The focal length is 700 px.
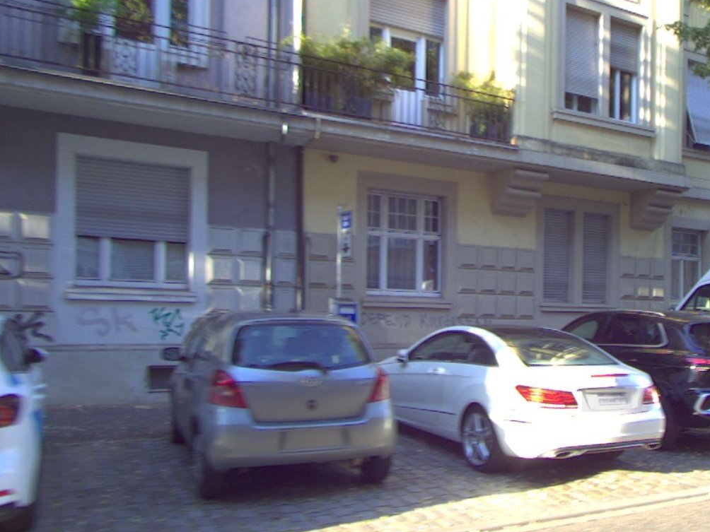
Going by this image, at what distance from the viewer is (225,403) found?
558 centimetres

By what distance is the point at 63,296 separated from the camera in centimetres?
1088

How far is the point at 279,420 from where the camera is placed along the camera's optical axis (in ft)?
18.6

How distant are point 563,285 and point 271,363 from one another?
33.6 feet

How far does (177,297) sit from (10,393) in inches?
265

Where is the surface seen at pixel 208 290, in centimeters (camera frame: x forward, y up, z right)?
(1161, -38, -229)

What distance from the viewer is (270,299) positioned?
12.0 metres

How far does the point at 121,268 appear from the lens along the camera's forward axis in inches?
454

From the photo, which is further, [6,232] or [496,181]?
[496,181]

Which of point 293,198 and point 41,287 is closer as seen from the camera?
point 41,287

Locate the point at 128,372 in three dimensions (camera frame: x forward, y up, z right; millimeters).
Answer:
(11040, -1563, -3363)

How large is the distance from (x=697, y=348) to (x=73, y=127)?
9174 millimetres

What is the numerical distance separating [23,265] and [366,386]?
22.5 feet

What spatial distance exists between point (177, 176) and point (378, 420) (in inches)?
277

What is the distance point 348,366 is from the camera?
5.94 metres

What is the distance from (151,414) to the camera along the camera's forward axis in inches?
383

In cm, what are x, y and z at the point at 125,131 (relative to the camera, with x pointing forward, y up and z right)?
(1135, 193, -341)

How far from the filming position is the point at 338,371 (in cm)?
587

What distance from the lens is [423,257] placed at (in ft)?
45.5

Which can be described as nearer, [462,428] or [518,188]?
[462,428]

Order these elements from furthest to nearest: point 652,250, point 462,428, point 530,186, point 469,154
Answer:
point 652,250, point 530,186, point 469,154, point 462,428

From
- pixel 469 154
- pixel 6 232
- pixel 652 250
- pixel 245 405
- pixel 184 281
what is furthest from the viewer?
pixel 652 250

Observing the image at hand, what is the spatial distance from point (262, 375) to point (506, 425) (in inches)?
88.3
